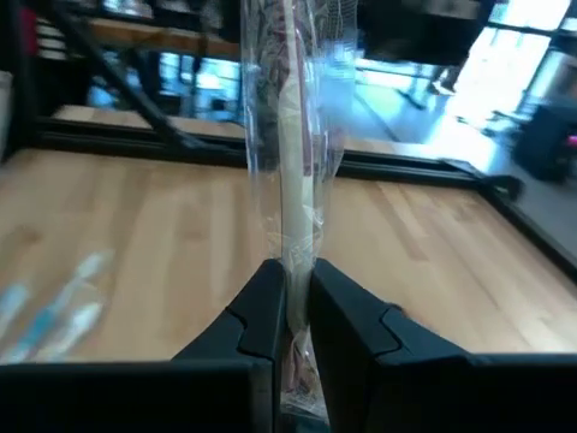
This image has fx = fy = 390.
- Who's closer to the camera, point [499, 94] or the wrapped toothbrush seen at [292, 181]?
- The wrapped toothbrush seen at [292, 181].
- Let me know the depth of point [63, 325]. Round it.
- 30 centimeters.
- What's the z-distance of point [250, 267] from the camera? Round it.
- 42 centimeters.
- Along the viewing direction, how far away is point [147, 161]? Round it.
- 56 centimeters.
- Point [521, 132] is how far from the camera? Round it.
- 325 centimeters.
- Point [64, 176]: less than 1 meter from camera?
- Yes.
